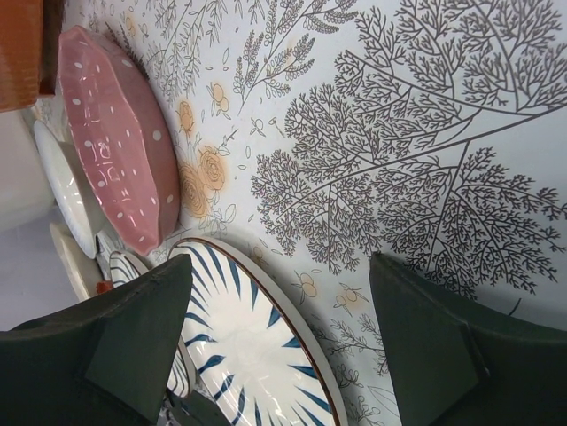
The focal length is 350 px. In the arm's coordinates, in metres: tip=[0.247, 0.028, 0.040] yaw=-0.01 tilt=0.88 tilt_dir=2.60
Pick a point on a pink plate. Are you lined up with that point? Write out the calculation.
Pink plate: pixel (117, 123)
Spot straight below the gripper: (328, 235)
Offset right in the picture ≈ -0.226 m
Offset up in the picture ≈ 0.021 m
Picture right, in the arm's axes = (cos(yaw), sin(yaw)) = (cos(-0.01), sin(-0.01)) = (1.000, -0.010)
Picture up, in the arm's axes = (-sin(yaw), cos(yaw)) = (0.010, 1.000)
Move = offset right × picture right + offset up × picture up = -0.226 × (1.000, -0.010) + 0.021 × (0.010, 1.000) = (-0.226, 0.023) m
Target = tip + move = (0.247, 0.028) + (-0.226, 0.023) = (0.021, 0.051) m
Length of the move = √((-0.226)² + 0.023²) = 0.227 m
Lined up (within 0.02 m)? 0.227 ≥ 0.02, so no
